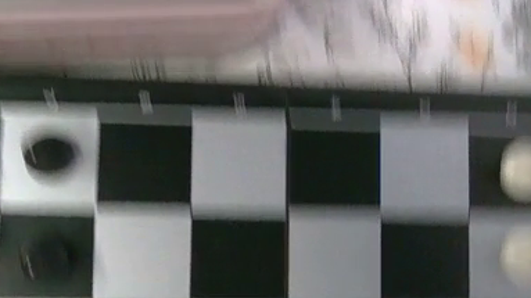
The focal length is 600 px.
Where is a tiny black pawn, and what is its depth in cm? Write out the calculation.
Position in the image: (47, 155)
Edges: (24, 154), (75, 154)
Size in pixels = 75 − 24 = 51 px
Physical size ≈ 1.6 cm
Depth = focal length × physical size / size in pixels = 600 × 1.6 / 51 = 18.8 cm
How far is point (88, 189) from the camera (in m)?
0.198
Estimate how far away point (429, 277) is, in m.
0.204
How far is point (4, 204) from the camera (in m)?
0.195
